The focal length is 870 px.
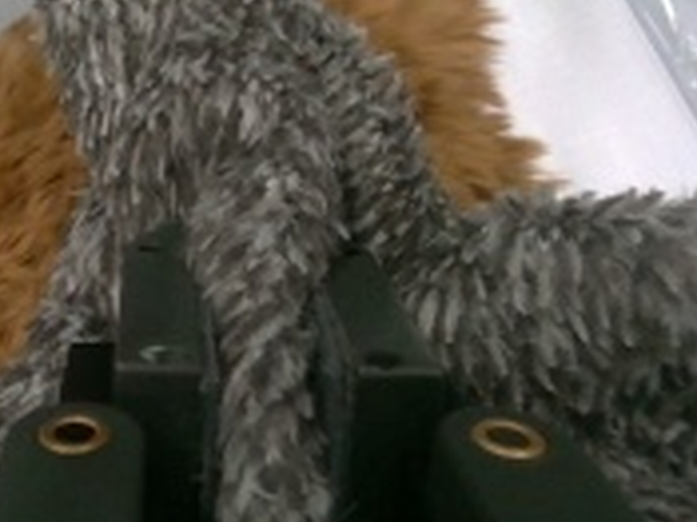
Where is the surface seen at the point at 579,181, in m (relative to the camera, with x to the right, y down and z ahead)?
(0.063, -0.023, 0.265)

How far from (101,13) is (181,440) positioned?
0.08 meters

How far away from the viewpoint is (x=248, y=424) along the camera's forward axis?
79mm

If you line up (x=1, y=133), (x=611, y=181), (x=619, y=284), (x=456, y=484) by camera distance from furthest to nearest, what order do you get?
1. (x=611, y=181)
2. (x=1, y=133)
3. (x=619, y=284)
4. (x=456, y=484)

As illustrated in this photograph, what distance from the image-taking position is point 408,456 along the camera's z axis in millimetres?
78

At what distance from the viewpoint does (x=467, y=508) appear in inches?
2.61

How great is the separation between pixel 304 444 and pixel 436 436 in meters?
0.01

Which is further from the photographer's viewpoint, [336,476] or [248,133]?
[248,133]

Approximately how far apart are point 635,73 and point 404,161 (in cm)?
19.0

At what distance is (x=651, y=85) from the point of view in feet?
0.93

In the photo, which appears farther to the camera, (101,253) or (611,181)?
(611,181)

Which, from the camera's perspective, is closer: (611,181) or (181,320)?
(181,320)

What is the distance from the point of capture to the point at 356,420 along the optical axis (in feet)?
0.25

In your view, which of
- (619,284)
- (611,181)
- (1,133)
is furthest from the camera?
(611,181)

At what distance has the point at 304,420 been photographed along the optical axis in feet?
0.27

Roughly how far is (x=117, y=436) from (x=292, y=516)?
0.02 metres

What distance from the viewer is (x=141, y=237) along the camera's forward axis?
100 mm

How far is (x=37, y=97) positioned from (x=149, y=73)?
0.160 ft

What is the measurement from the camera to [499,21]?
289 mm

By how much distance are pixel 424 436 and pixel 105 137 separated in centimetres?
6.2

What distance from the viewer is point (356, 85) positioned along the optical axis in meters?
0.12

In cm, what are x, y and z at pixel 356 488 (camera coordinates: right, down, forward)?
(0.0, 2.0, 7.8)

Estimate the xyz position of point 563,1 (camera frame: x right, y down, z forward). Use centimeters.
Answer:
(6.6, -8.3, 29.4)
